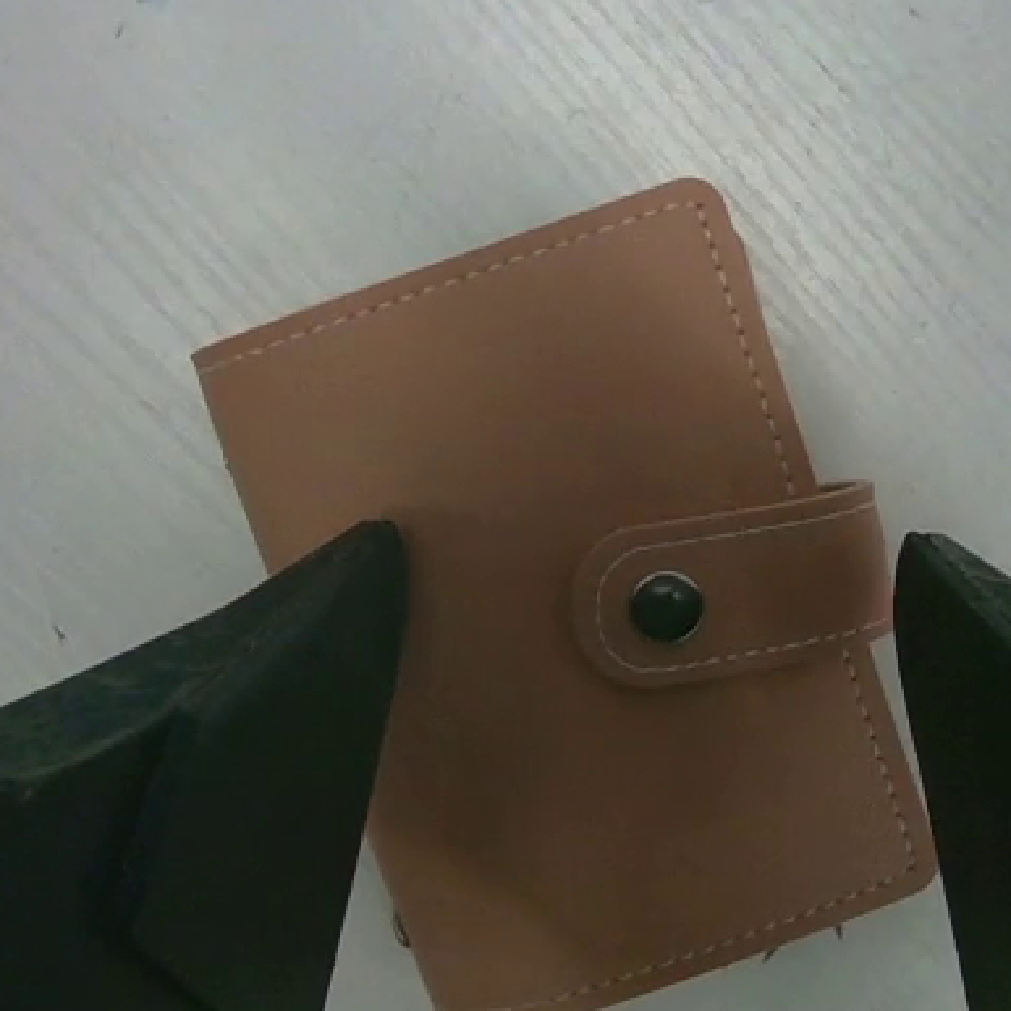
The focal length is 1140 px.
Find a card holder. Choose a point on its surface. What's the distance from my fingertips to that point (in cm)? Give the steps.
Where the fingertips would meet: pixel (636, 557), depth ≈ 14.9 cm
Card holder: pixel (648, 805), depth ≈ 15.4 cm
Ahead = object depth − fingertip depth = 15.4 − 14.9 = 0.5 cm
Right of the fingertips ≈ 0.2 cm
Down from the fingertips ≈ 3.4 cm
Distance = √(ahead² + right² + down²) = √(0.5² + 0.2² + 3.4²) = 3.4 cm
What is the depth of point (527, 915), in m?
0.155
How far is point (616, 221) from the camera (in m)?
0.143
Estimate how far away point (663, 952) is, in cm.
15.7
